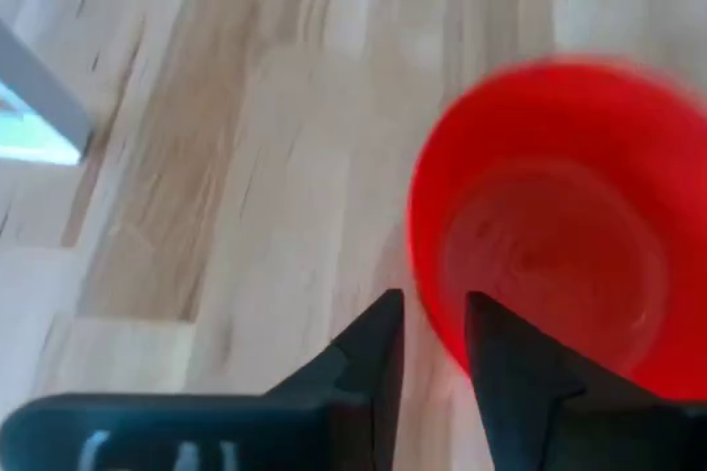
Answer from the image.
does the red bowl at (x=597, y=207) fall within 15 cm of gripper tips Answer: Yep.
